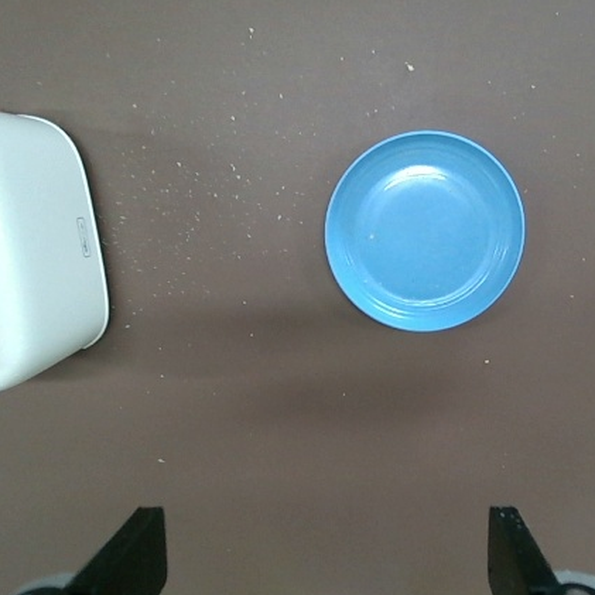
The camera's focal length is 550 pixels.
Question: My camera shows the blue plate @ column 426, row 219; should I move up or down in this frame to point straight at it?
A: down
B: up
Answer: B

